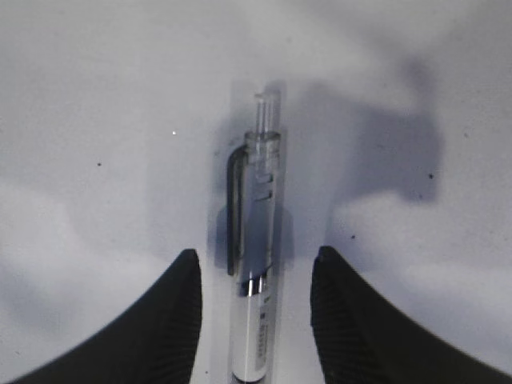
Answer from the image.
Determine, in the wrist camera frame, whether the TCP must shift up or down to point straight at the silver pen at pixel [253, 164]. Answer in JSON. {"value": "up"}
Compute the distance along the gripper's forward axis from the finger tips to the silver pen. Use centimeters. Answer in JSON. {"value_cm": 1.0}
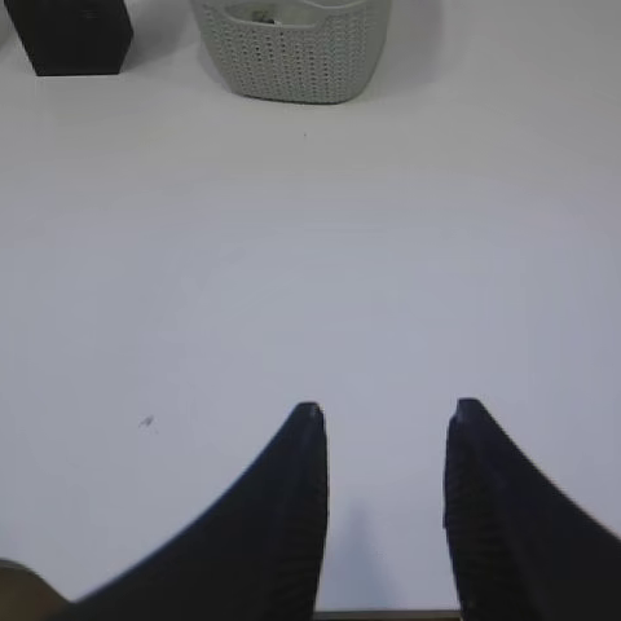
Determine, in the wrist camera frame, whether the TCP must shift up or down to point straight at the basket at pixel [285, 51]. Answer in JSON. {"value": "up"}
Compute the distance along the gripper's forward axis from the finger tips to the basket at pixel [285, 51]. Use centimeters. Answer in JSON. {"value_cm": 42.0}
